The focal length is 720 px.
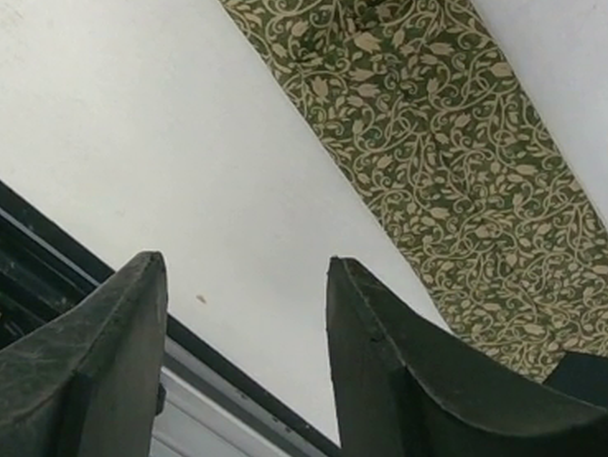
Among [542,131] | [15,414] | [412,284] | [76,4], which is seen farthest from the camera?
[412,284]

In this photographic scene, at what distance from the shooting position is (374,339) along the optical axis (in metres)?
0.099

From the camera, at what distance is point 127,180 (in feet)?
0.870

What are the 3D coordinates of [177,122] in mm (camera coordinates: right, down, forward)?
(-45, -37, 248)

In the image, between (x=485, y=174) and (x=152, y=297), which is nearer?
(x=152, y=297)

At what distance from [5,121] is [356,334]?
189 millimetres

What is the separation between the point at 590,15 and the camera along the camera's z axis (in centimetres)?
22.2

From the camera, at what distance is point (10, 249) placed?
0.961ft

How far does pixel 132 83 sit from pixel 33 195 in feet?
0.223

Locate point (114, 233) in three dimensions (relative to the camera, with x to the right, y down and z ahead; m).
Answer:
(-0.076, 0.002, 0.283)

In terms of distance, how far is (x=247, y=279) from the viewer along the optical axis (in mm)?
300

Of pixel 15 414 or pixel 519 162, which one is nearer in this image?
pixel 15 414

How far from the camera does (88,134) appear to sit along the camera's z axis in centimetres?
25.1

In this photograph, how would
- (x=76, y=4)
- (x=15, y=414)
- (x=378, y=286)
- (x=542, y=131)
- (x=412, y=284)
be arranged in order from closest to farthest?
1. (x=15, y=414)
2. (x=378, y=286)
3. (x=76, y=4)
4. (x=542, y=131)
5. (x=412, y=284)

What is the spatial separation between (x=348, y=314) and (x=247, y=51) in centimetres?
13.7

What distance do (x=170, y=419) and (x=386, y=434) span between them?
30.6cm

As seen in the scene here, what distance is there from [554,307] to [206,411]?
0.175 m

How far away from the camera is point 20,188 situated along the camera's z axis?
0.268 m

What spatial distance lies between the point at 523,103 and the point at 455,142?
0.027m

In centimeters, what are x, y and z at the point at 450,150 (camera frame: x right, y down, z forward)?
(5.2, -2.8, 25.7)

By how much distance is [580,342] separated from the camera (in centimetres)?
32.0

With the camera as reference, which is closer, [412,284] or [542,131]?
[542,131]

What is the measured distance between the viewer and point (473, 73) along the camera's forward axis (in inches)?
9.19
